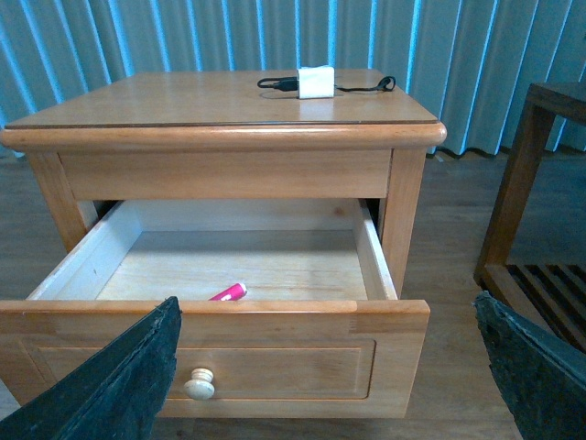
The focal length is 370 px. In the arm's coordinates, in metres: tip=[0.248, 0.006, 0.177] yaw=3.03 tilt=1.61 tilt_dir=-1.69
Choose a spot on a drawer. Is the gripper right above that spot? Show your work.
Drawer: at (274, 357)
Where the gripper would land: below the picture
Offset right in the picture: about -0.029 m
Offset up in the picture: about 0.135 m
Picture right, in the arm's axes = (cos(yaw), sin(yaw)) = (cos(3.03), sin(3.03)) = (-0.994, 0.111)
Picture up, in the arm's axes = (-sin(yaw), cos(yaw)) = (-0.111, -0.994)
Move = offset right * picture right + offset up * picture up = -0.029 * (-0.994, 0.111) + 0.135 * (-0.111, -0.994) = (0.014, -0.137) m
New position = tip + move = (0.248, 0.006) + (0.014, -0.137) = (0.262, -0.131) m
Distance to move = sqrt(0.014^2 + (-0.137)^2) = 0.138 m
Lined up (within 0.02 m)? 0.138 >= 0.02, so no
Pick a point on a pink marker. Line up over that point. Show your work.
Pink marker: at (230, 293)
Where the gripper would land: below the picture
Offset right in the picture: about -0.087 m
Offset up in the picture: about 0.256 m
Picture right, in the arm's axes = (cos(yaw), sin(yaw)) = (cos(3.03), sin(3.03)) = (-0.994, 0.111)
Picture up, in the arm's axes = (-sin(yaw), cos(yaw)) = (-0.111, -0.994)
Move = offset right * picture right + offset up * picture up = -0.087 * (-0.994, 0.111) + 0.256 * (-0.111, -0.994) = (0.058, -0.264) m
New position = tip + move = (0.248, 0.006) + (0.058, -0.264) = (0.306, -0.258) m
Distance to move = sqrt(0.058^2 + (-0.264)^2) = 0.270 m
Lined up before the move (within 0.02 m)? 0.270 >= 0.02, so no
